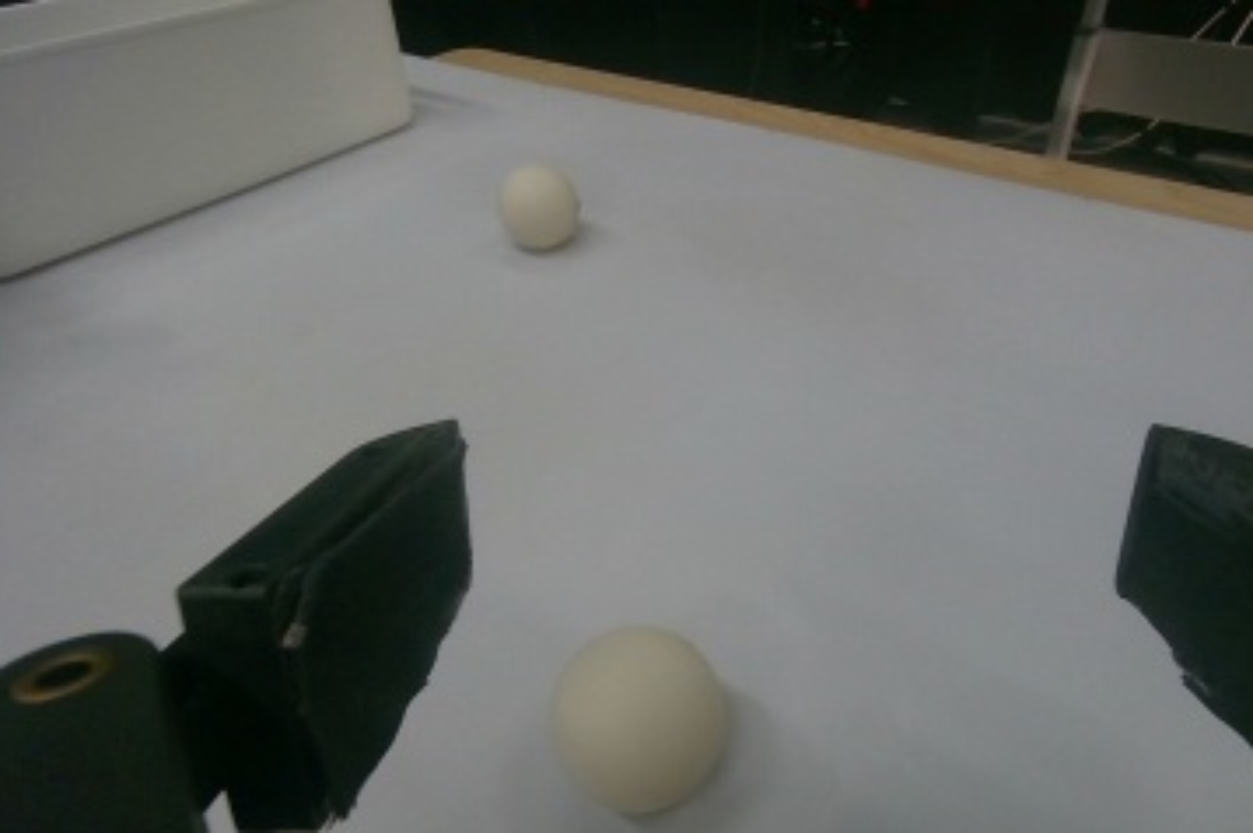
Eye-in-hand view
> If an ultrasonic sensor beside the lens pinged both, which echo would return last: the cream-white ball at (638, 705) or the small white ball at (540, 197)?
the small white ball
> Using a depth slice that isolates whichever of the cream-white ball at (638, 705) and the small white ball at (540, 197) is nearer, would the slice exclude the small white ball at (540, 197)?
yes
